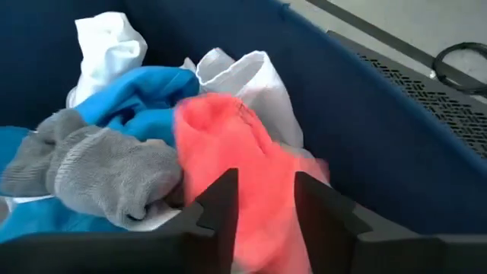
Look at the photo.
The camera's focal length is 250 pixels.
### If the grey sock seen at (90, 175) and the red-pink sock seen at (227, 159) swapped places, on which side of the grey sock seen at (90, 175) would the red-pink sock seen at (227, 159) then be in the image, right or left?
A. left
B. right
A

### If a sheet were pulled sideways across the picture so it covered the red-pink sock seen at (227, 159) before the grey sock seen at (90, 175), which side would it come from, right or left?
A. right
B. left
A

